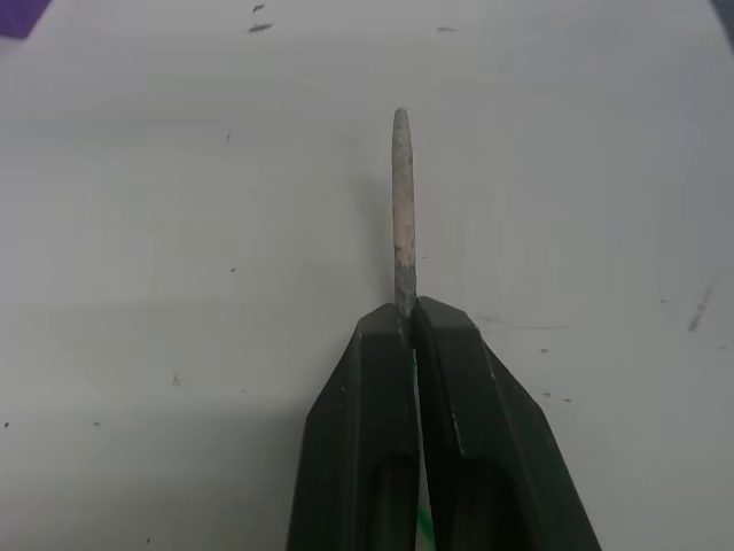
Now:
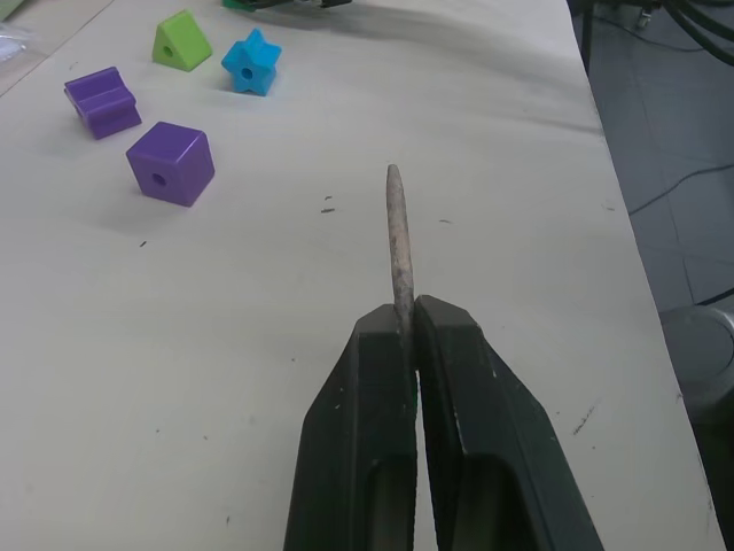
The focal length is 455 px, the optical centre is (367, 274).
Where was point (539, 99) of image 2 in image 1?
out of view
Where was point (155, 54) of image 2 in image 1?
out of view
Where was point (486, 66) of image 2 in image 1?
out of view
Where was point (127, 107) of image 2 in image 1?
out of view
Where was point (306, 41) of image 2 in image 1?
out of view
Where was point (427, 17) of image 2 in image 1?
out of view
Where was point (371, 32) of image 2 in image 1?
out of view
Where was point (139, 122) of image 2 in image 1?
out of view
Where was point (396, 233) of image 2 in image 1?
moved
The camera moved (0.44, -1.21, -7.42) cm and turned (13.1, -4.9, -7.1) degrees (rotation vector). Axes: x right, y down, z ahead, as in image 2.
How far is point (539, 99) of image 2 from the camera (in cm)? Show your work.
In image 1: out of view, so can't triangulate
Estimated depth ≈ 31.9 cm
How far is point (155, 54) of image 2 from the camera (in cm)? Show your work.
In image 1: out of view, so can't triangulate
Estimated depth ≈ 32.6 cm
